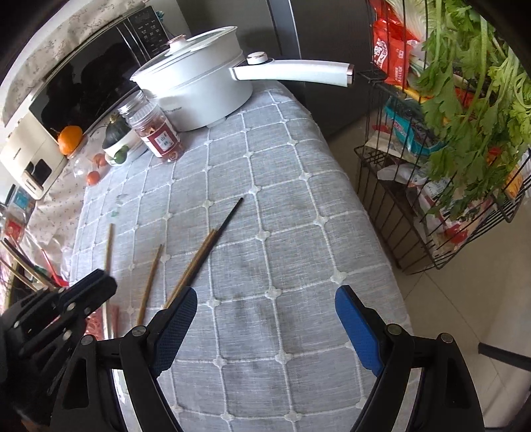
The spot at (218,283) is 0.0 cm above the work surface.
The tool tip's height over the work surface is 8.4 cm.
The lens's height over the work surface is 21.3 cm.
